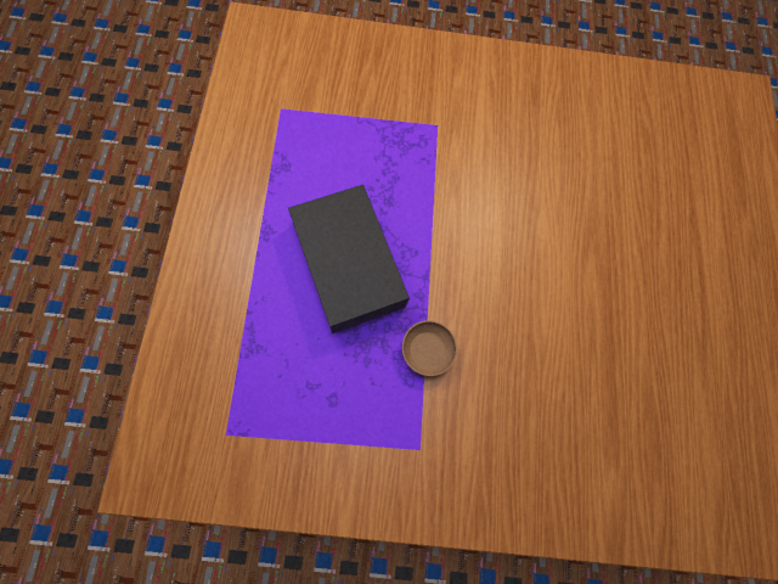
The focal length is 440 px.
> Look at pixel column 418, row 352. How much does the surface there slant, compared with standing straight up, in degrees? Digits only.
89
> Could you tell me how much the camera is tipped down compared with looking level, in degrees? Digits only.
74
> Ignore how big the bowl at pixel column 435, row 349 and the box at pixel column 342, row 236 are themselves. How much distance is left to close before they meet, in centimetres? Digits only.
4
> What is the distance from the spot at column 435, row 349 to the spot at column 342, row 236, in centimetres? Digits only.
25
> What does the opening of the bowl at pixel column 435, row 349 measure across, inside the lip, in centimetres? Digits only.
9
